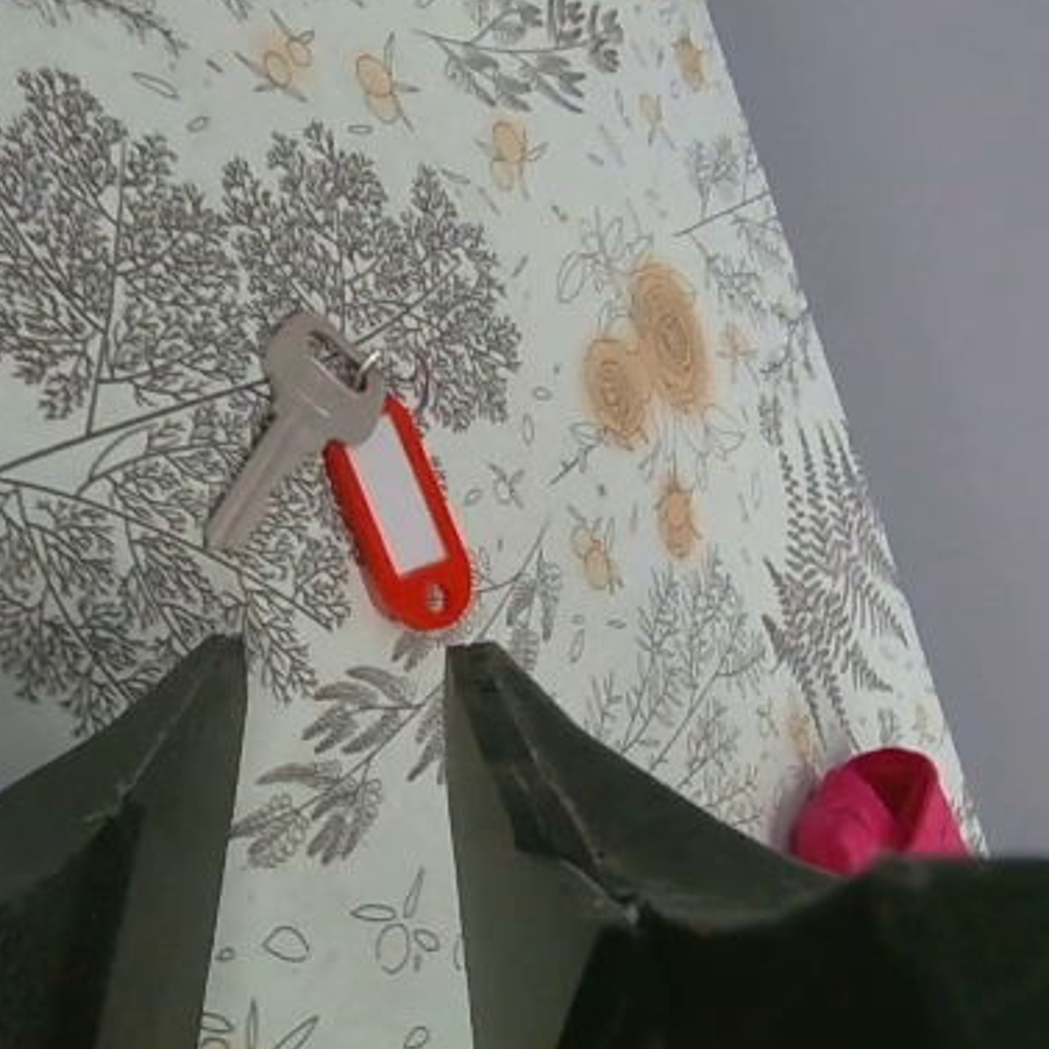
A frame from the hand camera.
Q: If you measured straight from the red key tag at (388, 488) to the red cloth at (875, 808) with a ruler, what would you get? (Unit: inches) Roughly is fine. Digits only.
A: 7
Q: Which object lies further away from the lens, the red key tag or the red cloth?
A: red cloth
